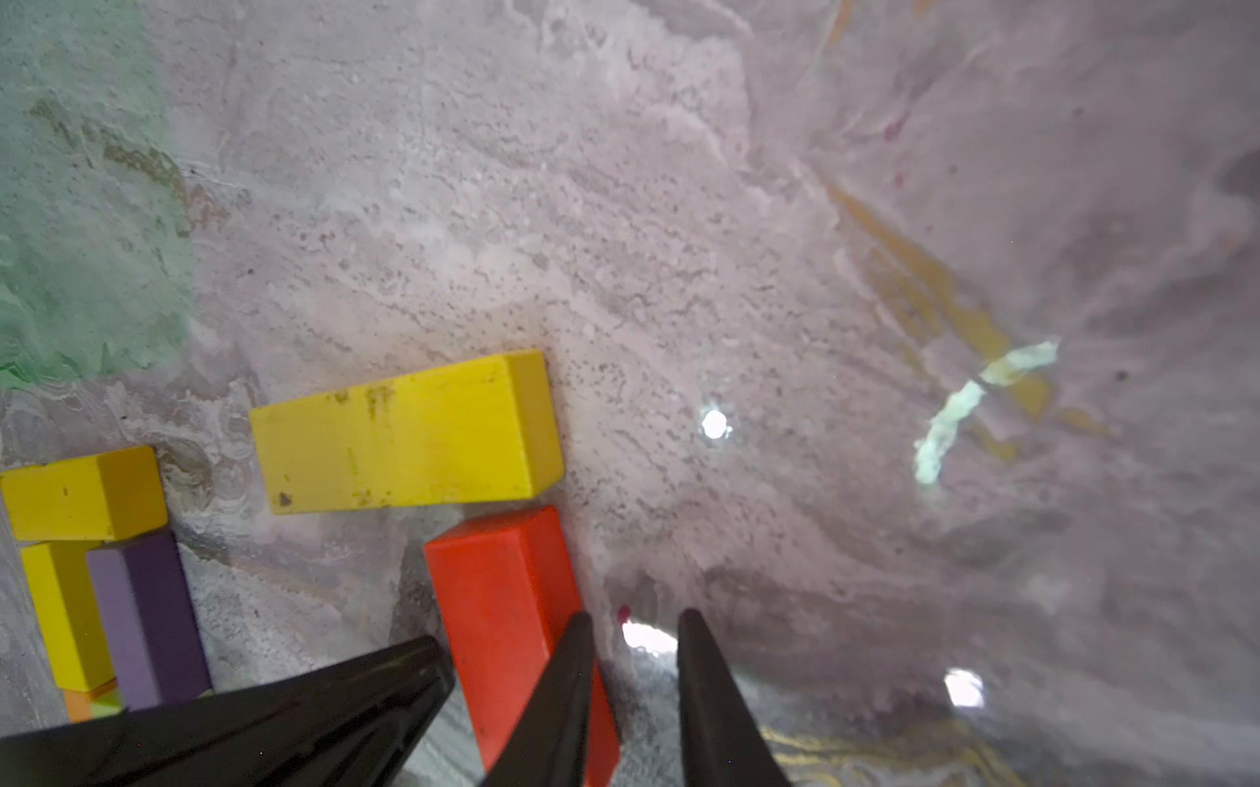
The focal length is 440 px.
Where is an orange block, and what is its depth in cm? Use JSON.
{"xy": [505, 585], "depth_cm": 9.5}
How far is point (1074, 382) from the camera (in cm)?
6.9
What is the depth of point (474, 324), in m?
0.108
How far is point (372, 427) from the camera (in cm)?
10.5
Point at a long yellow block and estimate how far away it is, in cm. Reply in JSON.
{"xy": [440, 435], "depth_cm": 9.7}
